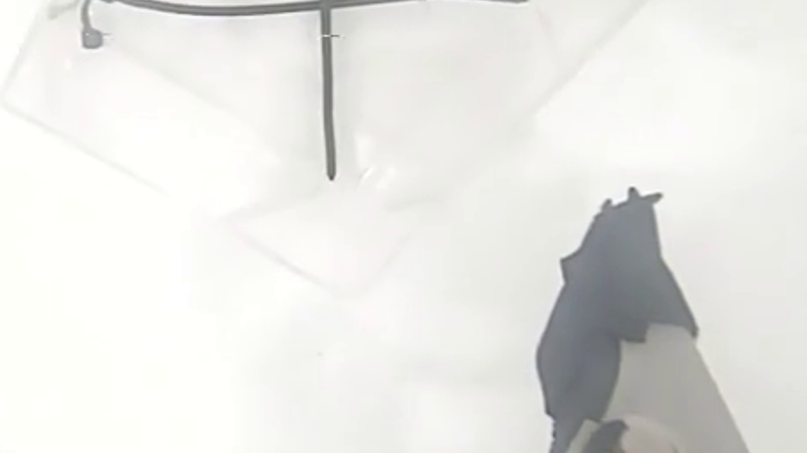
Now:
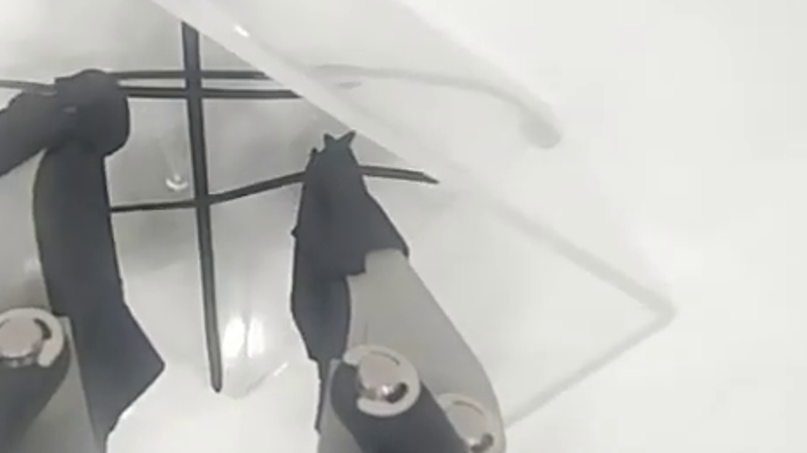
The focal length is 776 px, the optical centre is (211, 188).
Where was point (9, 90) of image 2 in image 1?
out of view
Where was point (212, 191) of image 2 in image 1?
out of view
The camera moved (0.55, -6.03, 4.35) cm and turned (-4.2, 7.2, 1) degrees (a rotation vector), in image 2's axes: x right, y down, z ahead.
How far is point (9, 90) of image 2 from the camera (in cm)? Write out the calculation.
In image 1: out of view, so can't triangulate
Estimated depth: about 13.0 cm
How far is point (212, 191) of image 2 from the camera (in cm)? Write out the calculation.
In image 1: out of view, so can't triangulate
Estimated depth: about 13.9 cm
